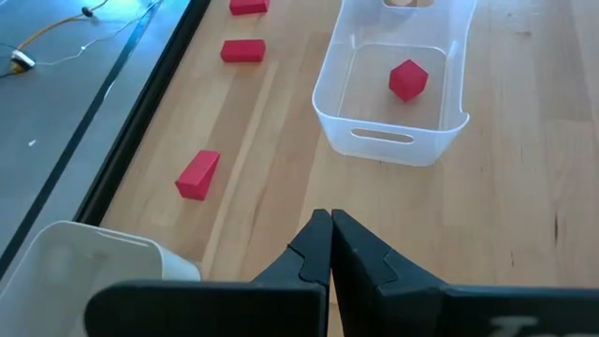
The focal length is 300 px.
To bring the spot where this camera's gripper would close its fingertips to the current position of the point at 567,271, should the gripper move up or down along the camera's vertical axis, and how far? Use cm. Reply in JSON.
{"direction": "down", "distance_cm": 6.6}

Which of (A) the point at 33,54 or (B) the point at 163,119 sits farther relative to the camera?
(A) the point at 33,54

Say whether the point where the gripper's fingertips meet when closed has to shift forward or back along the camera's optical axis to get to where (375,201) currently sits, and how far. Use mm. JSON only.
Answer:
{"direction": "forward", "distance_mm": 205}

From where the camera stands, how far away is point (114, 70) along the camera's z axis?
1.835 meters

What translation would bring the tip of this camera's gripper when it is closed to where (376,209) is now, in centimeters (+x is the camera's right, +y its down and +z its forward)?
(6.6, 2.0, 20.1)

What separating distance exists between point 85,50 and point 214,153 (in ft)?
7.330

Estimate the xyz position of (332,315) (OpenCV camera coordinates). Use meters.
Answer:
(0.028, 0.130, 0.273)

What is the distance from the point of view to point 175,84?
1.466ft

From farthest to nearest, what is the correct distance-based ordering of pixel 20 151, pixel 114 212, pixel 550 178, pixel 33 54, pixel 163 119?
pixel 33 54 > pixel 20 151 > pixel 163 119 > pixel 114 212 > pixel 550 178

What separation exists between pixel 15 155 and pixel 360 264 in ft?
7.364

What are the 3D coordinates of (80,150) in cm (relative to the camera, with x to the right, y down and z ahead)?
(-116.0, -11.2, 157.3)

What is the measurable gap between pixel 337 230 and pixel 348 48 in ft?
1.199

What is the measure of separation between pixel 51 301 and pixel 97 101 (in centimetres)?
180.0

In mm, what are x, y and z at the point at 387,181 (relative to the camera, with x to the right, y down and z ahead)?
(90, 10, 323)

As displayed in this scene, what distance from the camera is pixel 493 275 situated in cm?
26.5

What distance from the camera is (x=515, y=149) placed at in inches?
12.27

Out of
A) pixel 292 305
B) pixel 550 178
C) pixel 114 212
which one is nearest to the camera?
pixel 292 305

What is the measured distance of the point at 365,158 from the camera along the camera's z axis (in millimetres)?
339

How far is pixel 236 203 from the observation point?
0.343 m

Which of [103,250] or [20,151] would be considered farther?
[20,151]

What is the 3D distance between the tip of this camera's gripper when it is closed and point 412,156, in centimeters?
22.4

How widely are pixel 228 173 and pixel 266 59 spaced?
18.4 centimetres

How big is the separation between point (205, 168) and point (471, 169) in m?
0.292

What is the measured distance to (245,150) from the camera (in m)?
0.373

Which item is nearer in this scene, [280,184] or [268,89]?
[280,184]

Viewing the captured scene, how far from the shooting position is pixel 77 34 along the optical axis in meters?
2.092

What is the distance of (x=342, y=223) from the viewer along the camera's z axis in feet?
0.300
